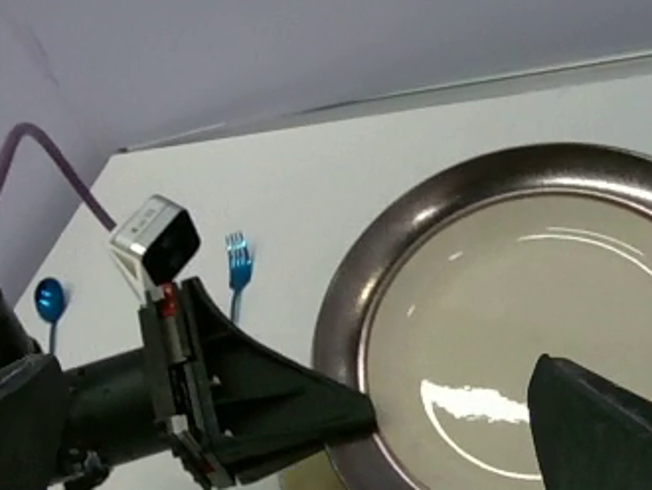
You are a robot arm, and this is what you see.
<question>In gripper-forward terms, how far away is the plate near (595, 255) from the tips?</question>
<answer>17.5 centimetres.</answer>
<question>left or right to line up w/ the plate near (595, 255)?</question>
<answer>Right.</answer>
